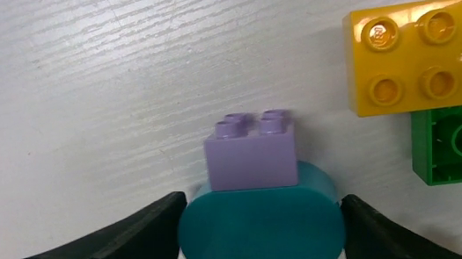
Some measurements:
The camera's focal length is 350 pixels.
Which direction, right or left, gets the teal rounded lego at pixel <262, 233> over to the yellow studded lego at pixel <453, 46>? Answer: Right.
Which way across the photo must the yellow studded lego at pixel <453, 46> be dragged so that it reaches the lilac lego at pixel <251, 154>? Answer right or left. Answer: Left.
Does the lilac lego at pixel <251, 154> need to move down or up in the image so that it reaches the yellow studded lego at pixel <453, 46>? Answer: Up.
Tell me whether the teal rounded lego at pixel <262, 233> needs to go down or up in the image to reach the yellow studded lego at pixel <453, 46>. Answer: Up.
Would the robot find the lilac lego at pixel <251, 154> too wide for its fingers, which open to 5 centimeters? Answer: No.
